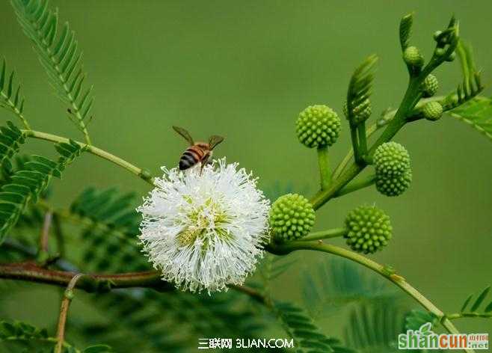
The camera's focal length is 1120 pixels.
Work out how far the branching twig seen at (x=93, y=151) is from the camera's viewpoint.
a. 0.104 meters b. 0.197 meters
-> b
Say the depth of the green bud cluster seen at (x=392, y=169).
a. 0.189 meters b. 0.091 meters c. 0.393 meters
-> a
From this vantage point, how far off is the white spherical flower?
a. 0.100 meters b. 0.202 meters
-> b
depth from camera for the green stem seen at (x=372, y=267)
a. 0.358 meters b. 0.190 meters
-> b
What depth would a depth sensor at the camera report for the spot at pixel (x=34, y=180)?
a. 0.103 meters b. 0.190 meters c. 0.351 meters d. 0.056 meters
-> b
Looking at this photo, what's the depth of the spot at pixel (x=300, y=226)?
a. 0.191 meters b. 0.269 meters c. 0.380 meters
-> a
